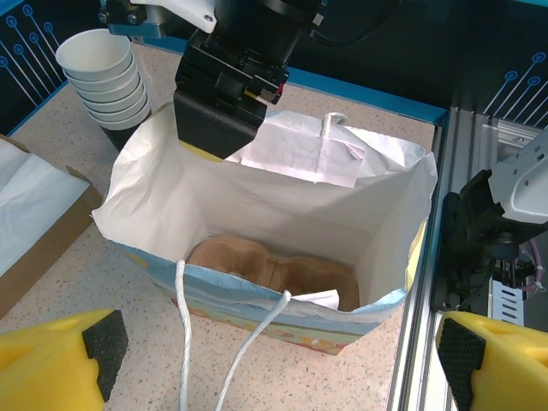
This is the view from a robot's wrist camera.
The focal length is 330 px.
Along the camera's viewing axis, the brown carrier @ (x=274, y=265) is 44.1 cm out.
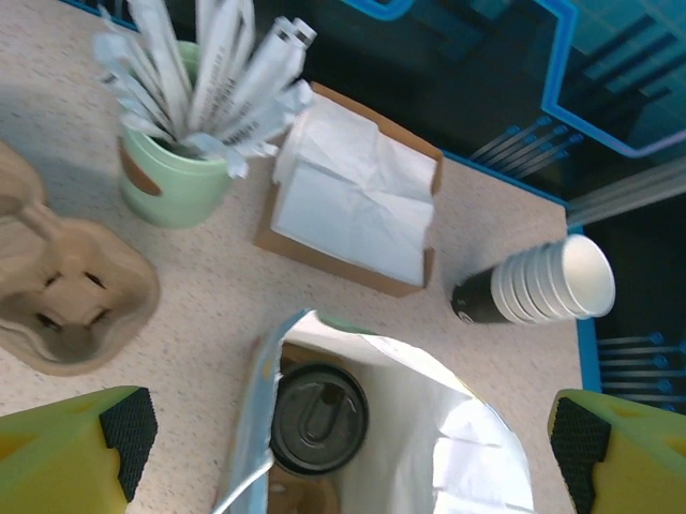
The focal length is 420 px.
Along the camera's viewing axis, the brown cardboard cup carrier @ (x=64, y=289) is 33.5 cm out.
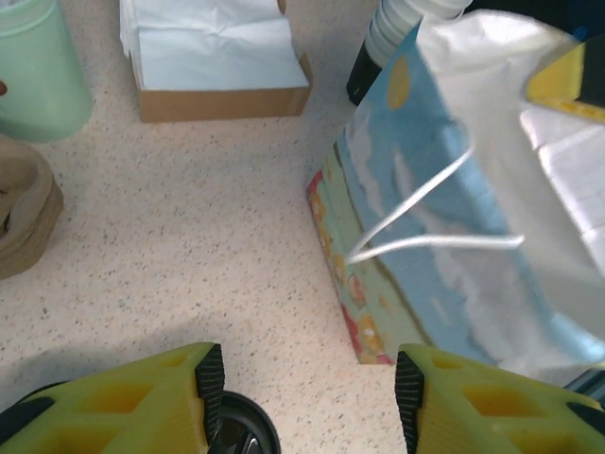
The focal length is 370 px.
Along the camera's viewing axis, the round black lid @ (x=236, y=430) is 23.7 cm out.
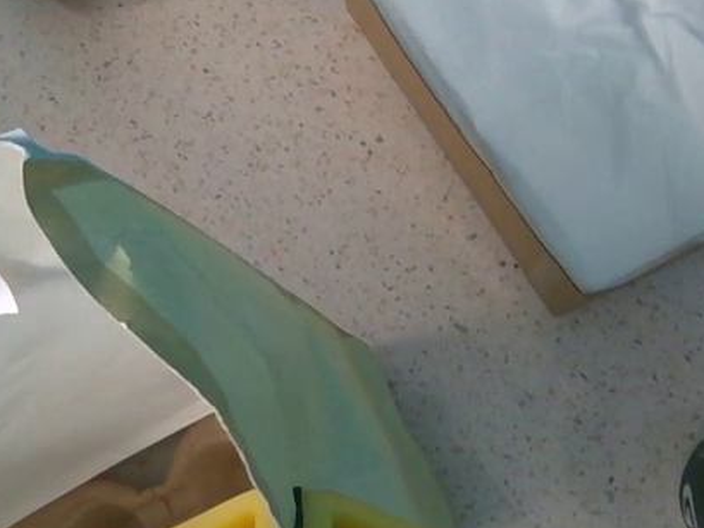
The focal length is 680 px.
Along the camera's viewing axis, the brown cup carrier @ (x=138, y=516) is 31.7 cm out.
